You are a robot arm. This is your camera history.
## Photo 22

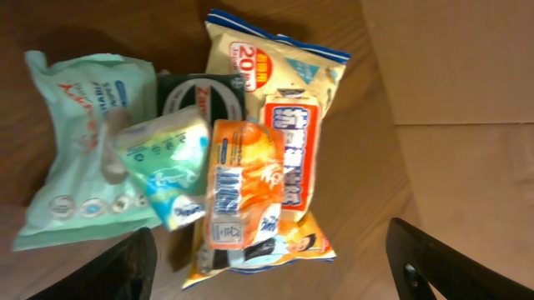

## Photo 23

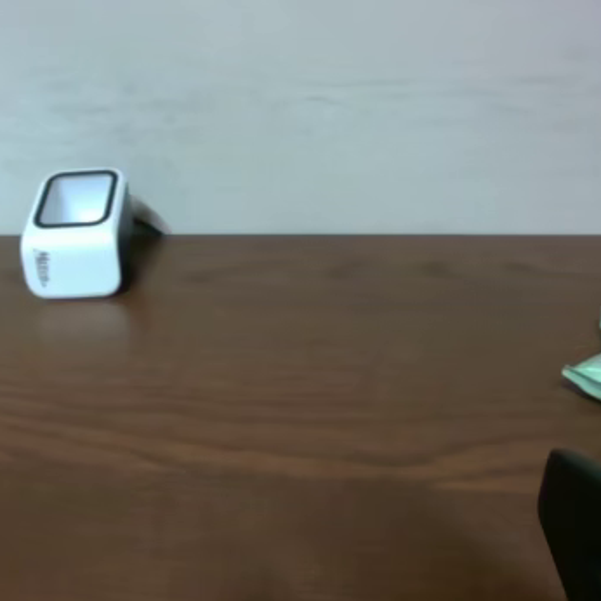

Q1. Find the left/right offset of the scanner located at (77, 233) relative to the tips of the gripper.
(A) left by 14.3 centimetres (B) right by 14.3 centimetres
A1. A

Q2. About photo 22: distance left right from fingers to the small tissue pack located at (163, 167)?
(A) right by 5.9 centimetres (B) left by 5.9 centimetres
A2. B

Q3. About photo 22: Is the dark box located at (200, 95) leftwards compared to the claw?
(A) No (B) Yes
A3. B

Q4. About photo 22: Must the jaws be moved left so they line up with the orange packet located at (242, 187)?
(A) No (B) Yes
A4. B

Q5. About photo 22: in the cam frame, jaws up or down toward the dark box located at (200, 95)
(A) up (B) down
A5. A

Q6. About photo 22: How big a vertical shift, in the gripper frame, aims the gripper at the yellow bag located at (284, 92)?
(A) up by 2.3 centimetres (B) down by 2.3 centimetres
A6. A

